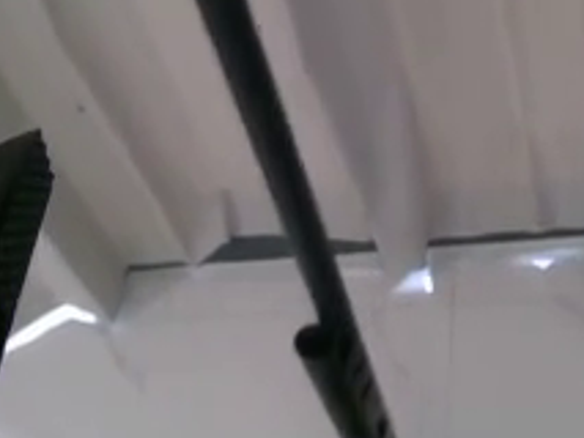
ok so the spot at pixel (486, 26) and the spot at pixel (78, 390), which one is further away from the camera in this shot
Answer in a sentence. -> I think the spot at pixel (78, 390).
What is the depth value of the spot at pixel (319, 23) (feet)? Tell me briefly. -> About 3.8 feet from the camera.
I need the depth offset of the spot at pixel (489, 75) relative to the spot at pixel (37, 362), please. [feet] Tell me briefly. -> Approximately -1.0 feet.
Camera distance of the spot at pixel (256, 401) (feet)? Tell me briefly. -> Estimated at 4.6 feet.
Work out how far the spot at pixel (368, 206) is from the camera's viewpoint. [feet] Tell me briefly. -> 4.5 feet from the camera.
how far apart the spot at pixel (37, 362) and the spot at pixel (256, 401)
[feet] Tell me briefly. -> 1.4 feet or so.
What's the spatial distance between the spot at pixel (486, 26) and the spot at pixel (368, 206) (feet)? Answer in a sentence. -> I'd say 1.1 feet.
